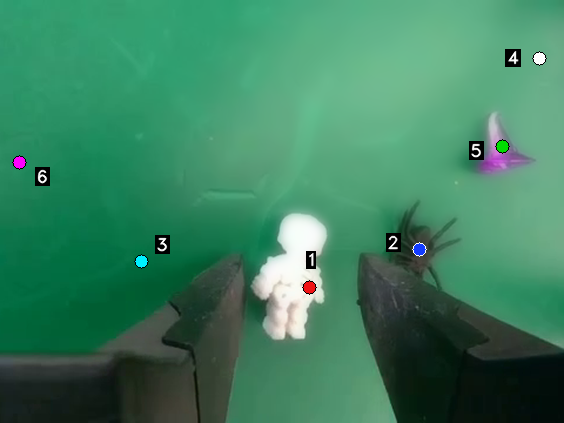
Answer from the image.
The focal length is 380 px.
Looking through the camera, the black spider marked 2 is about 13.3 centimeters away.
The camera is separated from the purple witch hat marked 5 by 14.5 centimeters.
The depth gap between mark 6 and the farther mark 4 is 6.5 centimeters.
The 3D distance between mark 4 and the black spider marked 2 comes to 9.3 centimeters.
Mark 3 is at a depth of 9.9 centimeters.
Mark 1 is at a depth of 11.4 centimeters.
